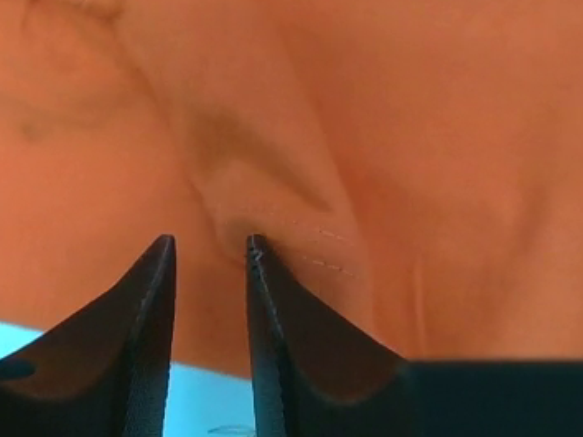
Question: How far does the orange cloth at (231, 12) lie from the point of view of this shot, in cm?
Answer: 14.8 cm.

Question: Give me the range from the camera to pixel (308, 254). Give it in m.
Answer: 0.155 m.

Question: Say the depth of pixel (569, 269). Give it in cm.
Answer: 15.6 cm.

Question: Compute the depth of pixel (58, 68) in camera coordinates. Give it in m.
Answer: 0.168 m.

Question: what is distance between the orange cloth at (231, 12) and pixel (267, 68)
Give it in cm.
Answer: 1.6 cm.

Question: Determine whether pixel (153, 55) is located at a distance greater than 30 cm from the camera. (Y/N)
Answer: N.

